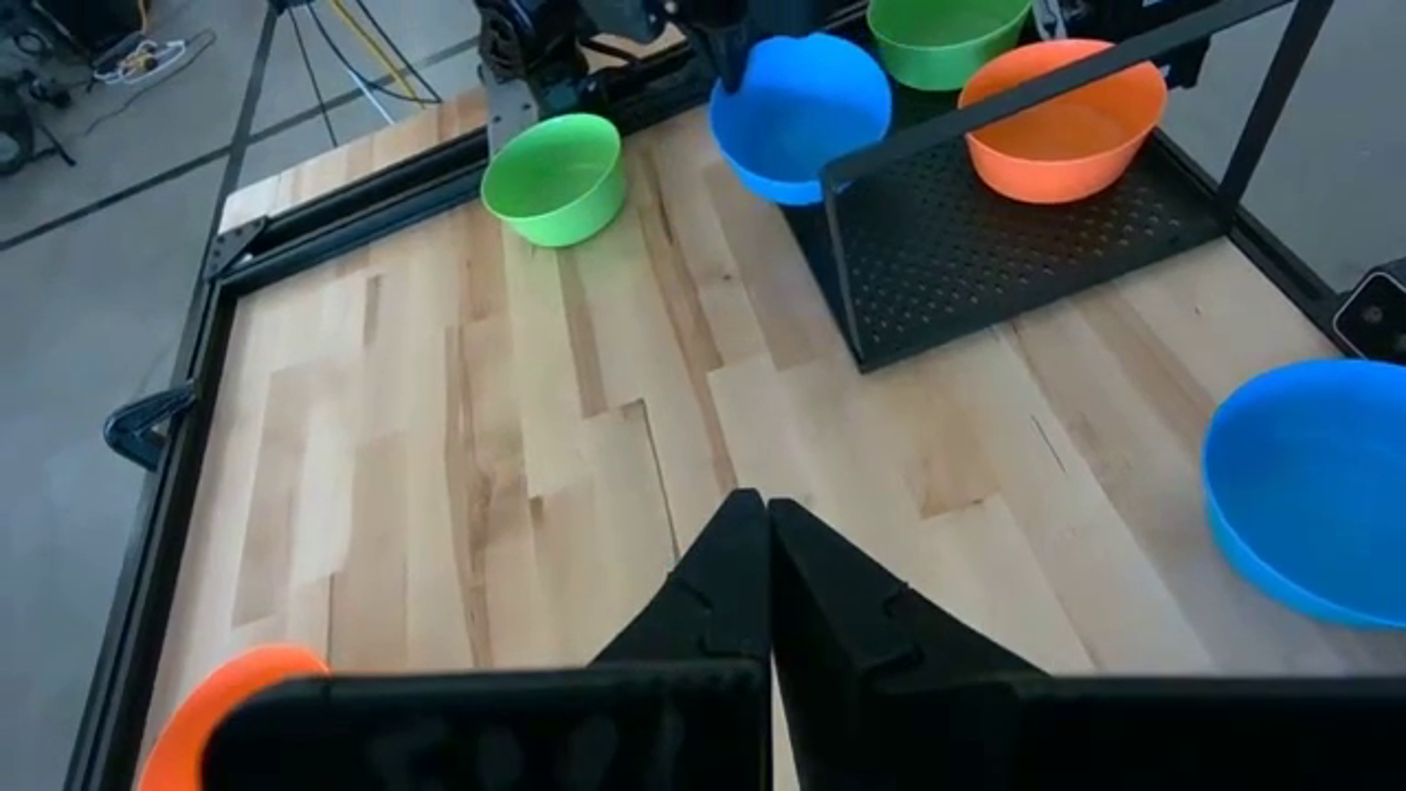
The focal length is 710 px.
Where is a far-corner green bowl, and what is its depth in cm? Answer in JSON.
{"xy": [554, 179], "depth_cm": 61.4}
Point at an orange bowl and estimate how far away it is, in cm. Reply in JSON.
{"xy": [1042, 143], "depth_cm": 47.7}
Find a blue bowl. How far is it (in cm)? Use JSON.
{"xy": [1306, 438], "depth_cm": 33.7}
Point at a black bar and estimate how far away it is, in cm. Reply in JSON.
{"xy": [1297, 62], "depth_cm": 32.6}
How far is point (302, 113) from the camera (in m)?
2.852
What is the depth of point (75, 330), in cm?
245.2
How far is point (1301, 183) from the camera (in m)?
1.362
